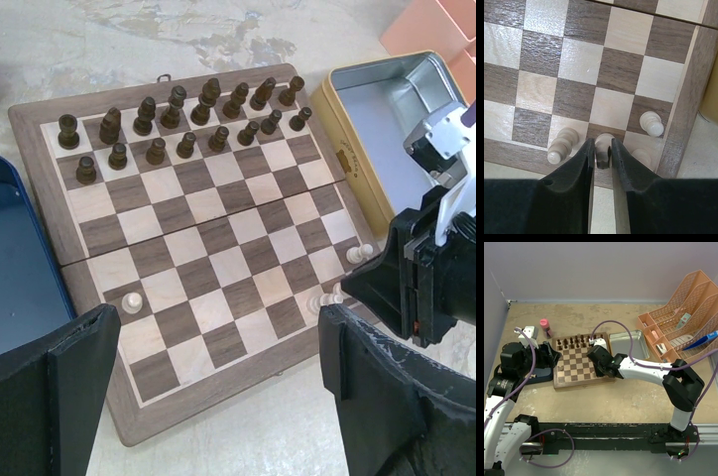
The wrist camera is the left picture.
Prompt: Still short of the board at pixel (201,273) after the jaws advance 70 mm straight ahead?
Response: yes

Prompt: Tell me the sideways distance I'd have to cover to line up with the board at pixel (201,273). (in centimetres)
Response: 3.0 cm to the left

